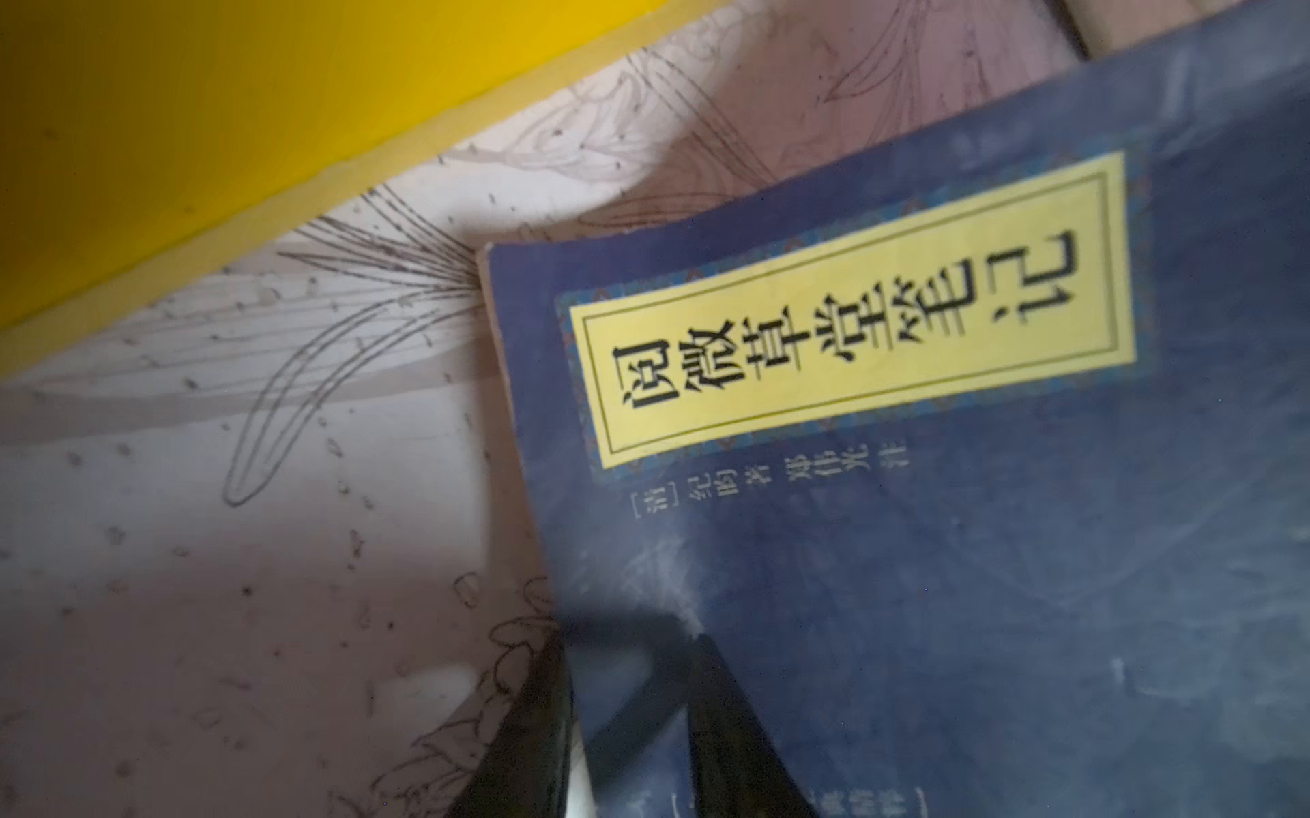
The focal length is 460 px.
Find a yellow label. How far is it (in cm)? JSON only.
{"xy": [980, 294], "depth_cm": 7.0}
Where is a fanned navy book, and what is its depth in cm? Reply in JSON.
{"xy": [911, 410], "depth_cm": 7.6}
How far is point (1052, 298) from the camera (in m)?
0.067
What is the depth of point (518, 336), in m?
0.091
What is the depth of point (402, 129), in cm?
7.9
